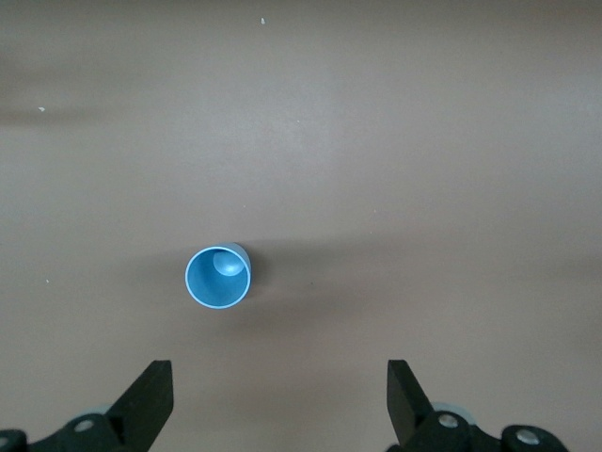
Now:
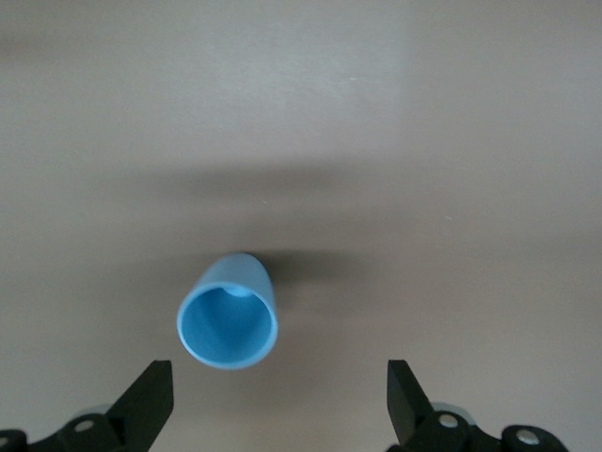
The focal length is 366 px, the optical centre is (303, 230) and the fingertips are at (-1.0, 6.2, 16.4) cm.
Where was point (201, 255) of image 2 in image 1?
[197, 247]
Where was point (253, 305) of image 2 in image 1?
[239, 279]
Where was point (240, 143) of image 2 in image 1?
[225, 167]
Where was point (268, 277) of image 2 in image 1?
[249, 261]
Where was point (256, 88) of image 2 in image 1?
[235, 130]
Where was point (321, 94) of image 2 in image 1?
[278, 132]
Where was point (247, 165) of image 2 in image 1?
[231, 181]
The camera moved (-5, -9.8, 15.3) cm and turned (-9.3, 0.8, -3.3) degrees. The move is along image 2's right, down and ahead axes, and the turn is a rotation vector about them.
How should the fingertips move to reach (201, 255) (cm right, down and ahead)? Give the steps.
Match in image 1: (197, 247)
Lens distortion: small
Corrected for the turn = (197, 247) rotated by (9.3, -0.8, 3.3) degrees = (192, 181)
Shift in y = 181 - 255 = -74 px
Pixels from centre = 181 - 230 = -49 px
Depth = (focal length * move down - pixels from centre * move ahead) / shift = (366 * (-9.8) - (-49) * 15.3) / (-74) = (-3586.8 - (-749.7)) / (-74) = -2837.1 / (-74) = 38.3 cm
Right of the camera = (x - centre x) * depth / focal length = (201 - 303) * 38.3 / 366 = -10.7 cm
Down from the camera = (y - centre y) * depth / focal length = (255 - 230) * 38.3 / 366 = 2.6 cm
Offset = (right, down, depth) - fingertips = (-10.7, 2.6, 38.3) - (-1.0, 6.2, 16.4) = (-9.7, -3.6, 21.9) cm
Would closing now pinch that exact spot? no
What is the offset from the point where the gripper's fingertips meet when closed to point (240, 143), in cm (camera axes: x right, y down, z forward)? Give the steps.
Match in image 1: (225, 167)
Lens distortion: small
Corrected for the turn = (225, 167) rotated by (9.3, -0.8, 3.3) degrees = (222, 98)
Shift in y = 98 - 143 = -45 px
Pixels from centre = 98 - 230 = -132 px
Depth = (focal length * move down - pixels from centre * move ahead) / shift = (366 * (-9.8) - (-132) * 15.3) / (-45) = (-3586.8 - (-2019.6)) / (-45) = -1567.2 / (-45) = 34.8 cm
Right of the camera = (x - centre x) * depth / focal length = (240 - 303) * 34.8 / 366 = -6.0 cm
Down from the camera = (y - centre y) * depth / focal length = (143 - 230) * 34.8 / 366 = -8.3 cm
Offset = (right, down, depth) - fingertips = (-6.0, -8.3, 34.8) - (-1.0, 6.2, 16.4) = (-5.0, -14.5, 18.4) cm
Would closing now pinch that exact spot? no
